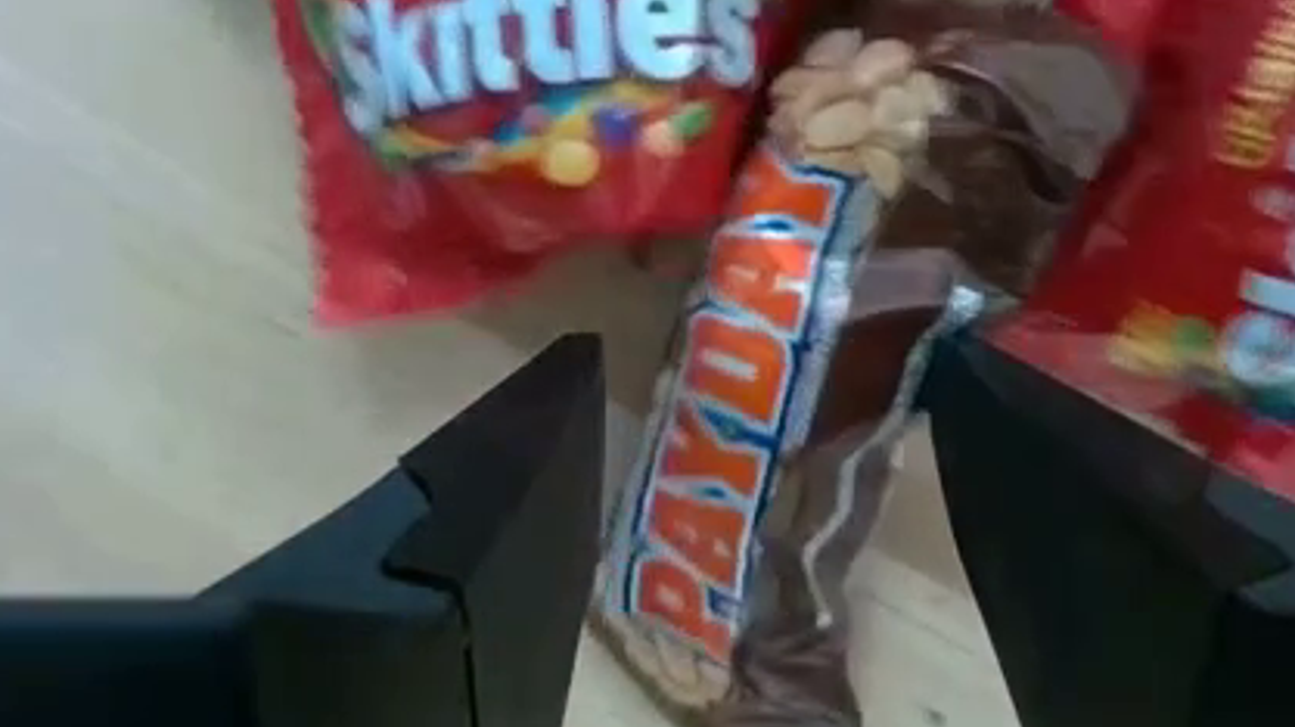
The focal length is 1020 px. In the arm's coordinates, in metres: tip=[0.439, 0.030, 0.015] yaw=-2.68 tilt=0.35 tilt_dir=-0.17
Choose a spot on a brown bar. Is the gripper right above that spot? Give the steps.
Brown bar: at (784, 396)
Spot straight below the gripper: (797, 391)
Error right in the picture ≈ -0.001 m
Error up in the picture ≈ 0.000 m
Picture right, in the arm's axes = (cos(yaw), sin(yaw)) = (cos(-2.68), sin(-2.68)) = (-0.895, -0.445)
Picture up, in the arm's axes = (-sin(yaw), cos(yaw)) = (0.445, -0.895)
Move = error right × picture right + error up × picture up = -0.001 × (-0.895, -0.445) + 0.000 × (0.445, -0.895) = (0.001, 0.000) m
New position = tip + move = (0.439, 0.030) + (0.001, 0.000) = (0.440, 0.030) m
Distance to move = √(0.001² + 0.000²) = 0.001 m
Lined up (within 0.02 m)? 0.001 < 0.02, so yes
